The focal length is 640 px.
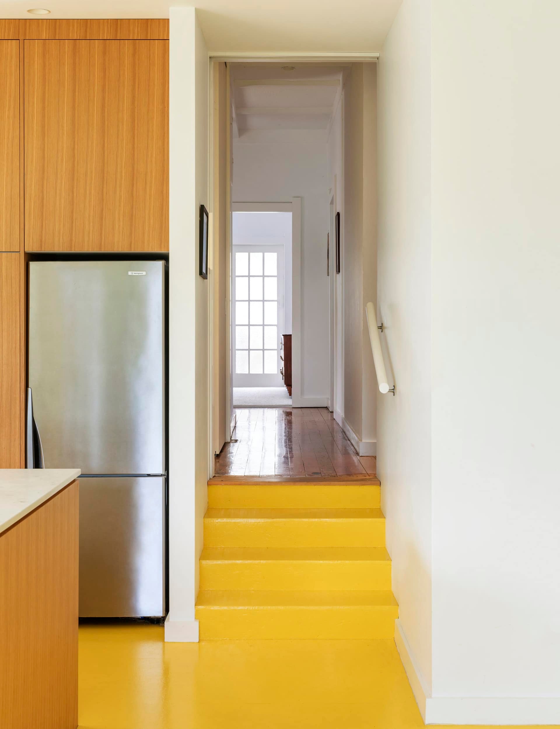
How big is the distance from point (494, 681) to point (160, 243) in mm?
2011

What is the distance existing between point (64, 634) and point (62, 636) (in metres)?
0.01

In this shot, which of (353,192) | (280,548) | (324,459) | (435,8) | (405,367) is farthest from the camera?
(353,192)

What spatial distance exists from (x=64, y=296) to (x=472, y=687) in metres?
2.08

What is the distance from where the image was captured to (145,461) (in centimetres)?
262

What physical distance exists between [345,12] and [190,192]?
3.08 ft

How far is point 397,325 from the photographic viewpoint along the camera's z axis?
8.56 ft

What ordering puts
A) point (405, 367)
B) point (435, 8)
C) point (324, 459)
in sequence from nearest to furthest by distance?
point (435, 8)
point (405, 367)
point (324, 459)

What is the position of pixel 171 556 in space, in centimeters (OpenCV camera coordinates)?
(-45, 79, 262)

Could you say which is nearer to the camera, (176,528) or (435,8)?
(435,8)

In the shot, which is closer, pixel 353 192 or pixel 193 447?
pixel 193 447

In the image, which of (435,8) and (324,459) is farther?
(324,459)

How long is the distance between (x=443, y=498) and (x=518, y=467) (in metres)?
0.26

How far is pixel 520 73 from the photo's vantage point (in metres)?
2.03

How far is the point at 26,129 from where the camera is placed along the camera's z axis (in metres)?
2.61

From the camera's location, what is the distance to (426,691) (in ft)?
6.83

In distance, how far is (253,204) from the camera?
696 centimetres

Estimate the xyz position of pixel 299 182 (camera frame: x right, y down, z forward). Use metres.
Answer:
(0.21, -2.00, 7.02)

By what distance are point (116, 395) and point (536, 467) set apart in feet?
5.29

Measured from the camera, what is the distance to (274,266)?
9.88 m

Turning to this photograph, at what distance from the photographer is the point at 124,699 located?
2154 millimetres

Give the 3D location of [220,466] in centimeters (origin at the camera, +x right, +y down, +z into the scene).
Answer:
(-34, 59, 366)

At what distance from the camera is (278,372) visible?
33.1 ft
